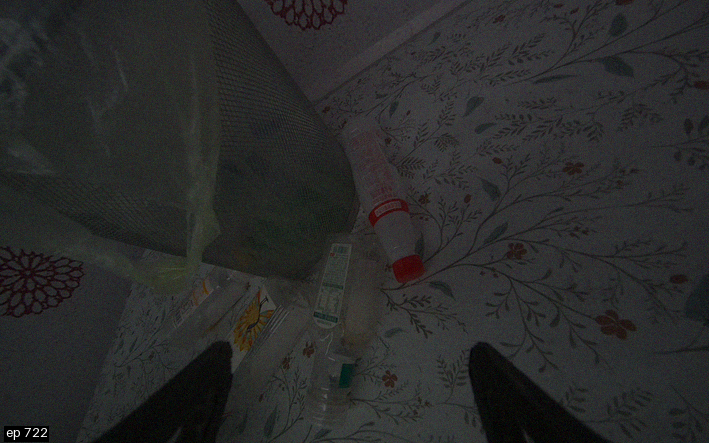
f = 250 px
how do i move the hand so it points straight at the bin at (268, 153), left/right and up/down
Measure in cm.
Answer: Adjust 7.1 centimetres left and 3.4 centimetres up.
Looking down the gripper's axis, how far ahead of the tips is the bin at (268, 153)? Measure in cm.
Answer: Approx. 15.9 centimetres.
